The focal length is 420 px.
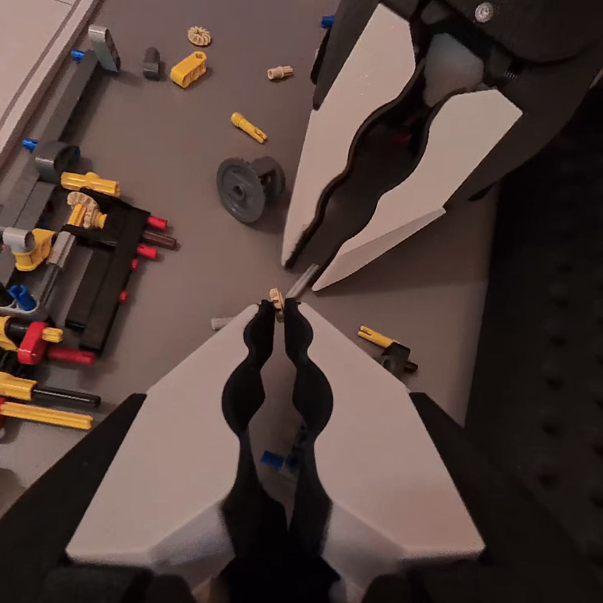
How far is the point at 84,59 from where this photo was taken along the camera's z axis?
0.755ft

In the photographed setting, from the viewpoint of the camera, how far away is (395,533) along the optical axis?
0.06 metres

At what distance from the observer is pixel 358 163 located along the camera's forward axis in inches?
9.89

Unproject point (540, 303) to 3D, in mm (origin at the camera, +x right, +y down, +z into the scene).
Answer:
(111, 4, 206)

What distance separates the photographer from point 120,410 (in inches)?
3.47

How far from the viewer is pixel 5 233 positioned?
157mm

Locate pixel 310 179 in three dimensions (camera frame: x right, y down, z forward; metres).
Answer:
(0.003, -0.048, 0.185)

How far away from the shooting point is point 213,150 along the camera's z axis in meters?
0.23

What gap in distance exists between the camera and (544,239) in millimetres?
228

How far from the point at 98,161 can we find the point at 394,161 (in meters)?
0.16

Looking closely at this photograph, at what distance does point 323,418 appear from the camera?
3.65 inches

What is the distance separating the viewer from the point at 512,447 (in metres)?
0.17

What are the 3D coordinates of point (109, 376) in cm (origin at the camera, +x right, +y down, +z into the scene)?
(-7.7, 3.1, 16.3)
